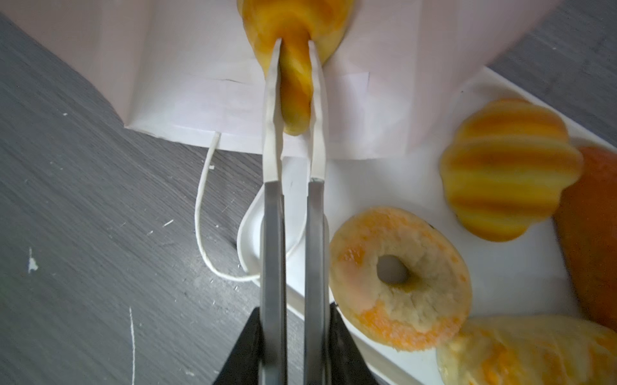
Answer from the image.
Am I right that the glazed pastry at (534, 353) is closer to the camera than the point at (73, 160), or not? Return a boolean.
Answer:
true
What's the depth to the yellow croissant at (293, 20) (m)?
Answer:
Estimated at 0.126 m.
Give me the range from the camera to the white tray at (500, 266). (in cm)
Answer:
Roughly 16.7 cm.
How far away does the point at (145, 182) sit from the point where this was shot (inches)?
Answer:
Its depth is about 7.4 in.
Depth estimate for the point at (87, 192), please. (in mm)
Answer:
The point at (87, 192) sits about 190 mm away.
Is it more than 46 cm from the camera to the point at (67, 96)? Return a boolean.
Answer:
false
